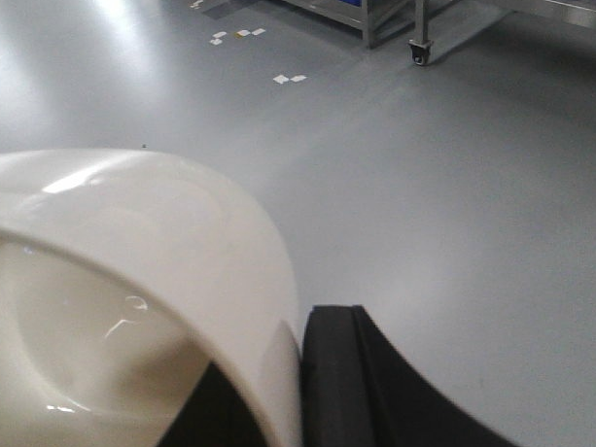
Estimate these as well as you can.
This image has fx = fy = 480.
Please give distance of the surface at x=51, y=318 from the white bin at x=160, y=235. Use centimeters. Answer in JSON.
Answer: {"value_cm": 8.1}
How far does the camera sit from the white bin at x=160, y=235 (centimeters)? Answer in JSON.
Answer: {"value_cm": 10.8}
Is the camera more than 390 centimetres away from the surface at x=496, y=86? Answer in JSON.
Answer: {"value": false}
Which object, the surface at x=51, y=318 or the surface at x=590, y=297, has more distance to the camera? Answer in JSON.
Answer: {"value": "surface at x=590, y=297"}
How far does the camera sit from the surface at x=13, y=331 (centimeters)? Answer in JSON.
Answer: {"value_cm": 16.4}
How far would I have to move to get from the surface at x=590, y=297 to the surface at x=492, y=33 in a straight line (centimeters)? Answer in JSON.
Answer: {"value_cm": 133.3}
From the camera's viewpoint, is the surface at x=339, y=397 closer in than the surface at x=492, y=189? Answer in JSON.
Answer: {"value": true}
From where this photo was taken, how far away is the surface at x=492, y=33 (centimeters)? Answer in JSON.
Answer: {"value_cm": 204.5}
